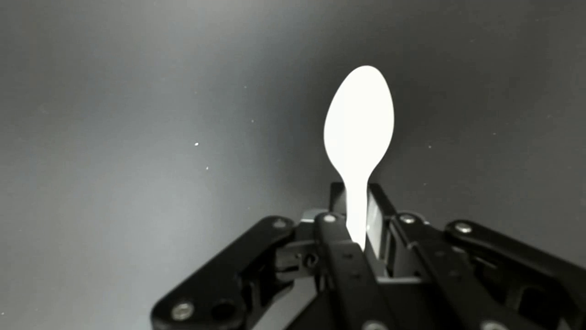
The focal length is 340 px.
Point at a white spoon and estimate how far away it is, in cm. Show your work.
Pixel: (358, 149)
Opposite edges: (325, 147), (380, 160)
Size in pixels = sqrt((380 - 325)^2 + (160 - 147)^2) = 57 px
Physical size: about 2.9 cm
Depth = focal length * physical size / size in pixels = 340 * 2.9 / 57 = 17.3 cm
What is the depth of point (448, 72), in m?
0.19
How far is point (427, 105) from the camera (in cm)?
19.1
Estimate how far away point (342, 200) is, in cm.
14.9
